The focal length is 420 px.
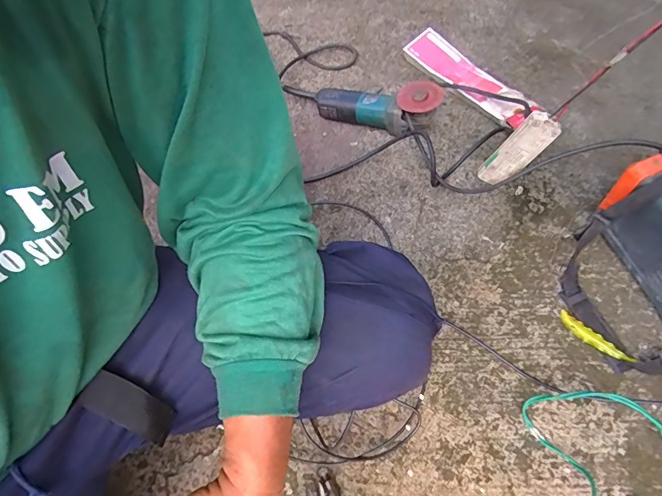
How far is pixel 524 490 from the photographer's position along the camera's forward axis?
1.868 ft

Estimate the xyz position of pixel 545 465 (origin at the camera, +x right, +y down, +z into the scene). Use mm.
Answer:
(294, 299, 578)

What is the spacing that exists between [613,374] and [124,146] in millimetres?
688

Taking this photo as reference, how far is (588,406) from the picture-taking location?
60.1cm

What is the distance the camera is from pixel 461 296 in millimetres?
695

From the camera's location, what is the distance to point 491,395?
2.043ft

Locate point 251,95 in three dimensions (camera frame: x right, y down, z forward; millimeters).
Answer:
(-53, -102, 282)

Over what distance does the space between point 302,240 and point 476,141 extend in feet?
2.039

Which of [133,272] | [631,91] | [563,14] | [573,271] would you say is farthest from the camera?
[563,14]

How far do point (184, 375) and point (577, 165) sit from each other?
2.512 feet

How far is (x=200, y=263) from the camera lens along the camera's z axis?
34.5cm

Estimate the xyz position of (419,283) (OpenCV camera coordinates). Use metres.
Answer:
(0.093, 0.037, 0.441)

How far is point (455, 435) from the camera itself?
60.5cm

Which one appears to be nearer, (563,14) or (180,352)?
(180,352)

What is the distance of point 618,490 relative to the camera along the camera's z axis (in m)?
0.558

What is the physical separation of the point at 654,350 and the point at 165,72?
2.396 feet

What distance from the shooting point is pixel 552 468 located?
575mm

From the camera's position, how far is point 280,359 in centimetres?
31.1

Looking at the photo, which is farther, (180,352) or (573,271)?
(573,271)

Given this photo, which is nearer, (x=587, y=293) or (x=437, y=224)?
(x=587, y=293)

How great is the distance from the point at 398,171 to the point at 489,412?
461 millimetres

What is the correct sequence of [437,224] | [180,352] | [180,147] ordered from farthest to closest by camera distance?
[437,224]
[180,352]
[180,147]

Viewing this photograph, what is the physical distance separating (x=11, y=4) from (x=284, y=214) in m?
0.203
